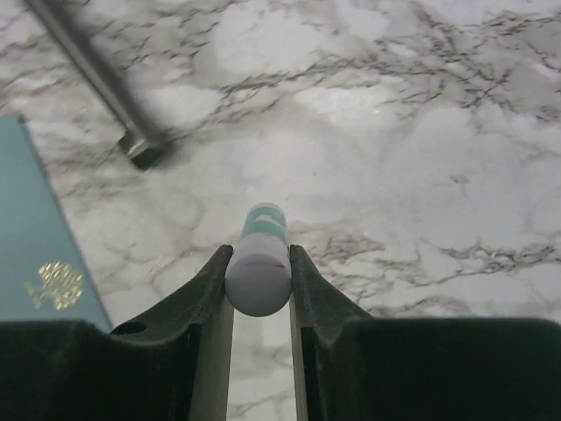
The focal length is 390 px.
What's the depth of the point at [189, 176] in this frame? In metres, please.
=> 0.244 metres.
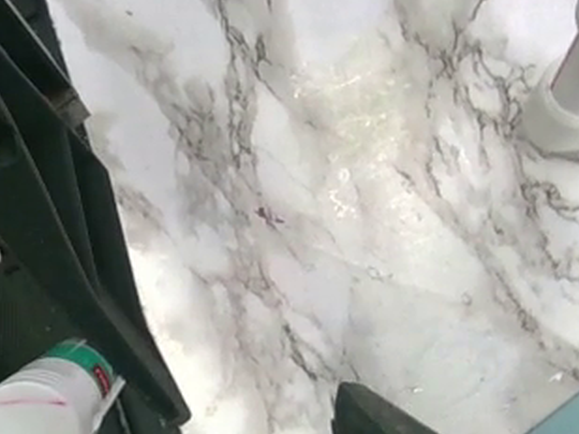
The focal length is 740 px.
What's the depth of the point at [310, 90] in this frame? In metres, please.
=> 0.386 metres.
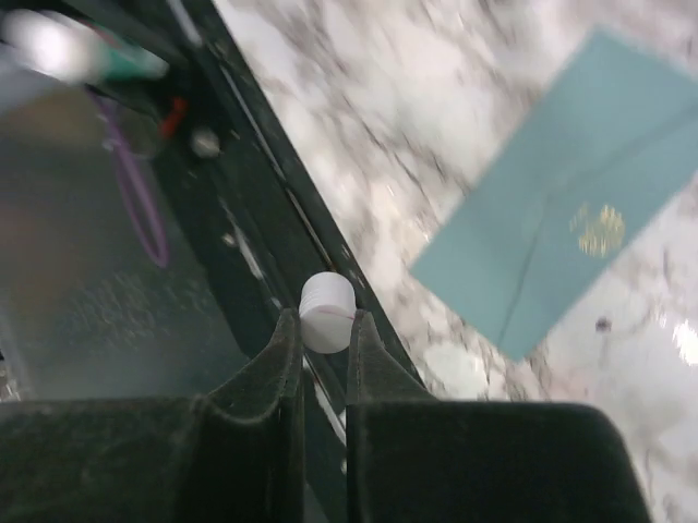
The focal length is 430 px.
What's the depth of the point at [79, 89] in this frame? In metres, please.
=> 0.510 metres.
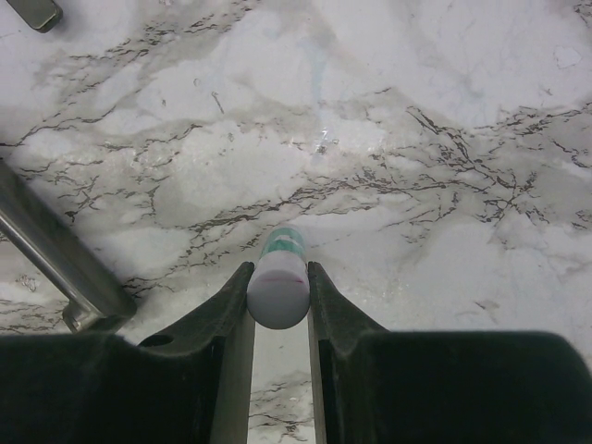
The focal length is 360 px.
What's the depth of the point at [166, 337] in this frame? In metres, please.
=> 0.076 metres.
